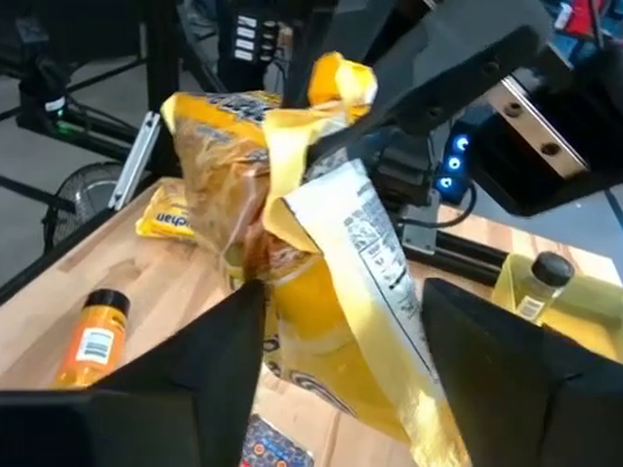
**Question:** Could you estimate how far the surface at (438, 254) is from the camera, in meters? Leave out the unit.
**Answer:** 0.631

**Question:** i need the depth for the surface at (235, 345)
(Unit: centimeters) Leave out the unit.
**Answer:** 7.7

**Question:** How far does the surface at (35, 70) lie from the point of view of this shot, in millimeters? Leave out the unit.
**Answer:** 659

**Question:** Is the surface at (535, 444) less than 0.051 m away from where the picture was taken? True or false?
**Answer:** False

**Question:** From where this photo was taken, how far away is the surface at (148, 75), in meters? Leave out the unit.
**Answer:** 0.584

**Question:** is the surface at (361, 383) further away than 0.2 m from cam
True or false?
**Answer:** False

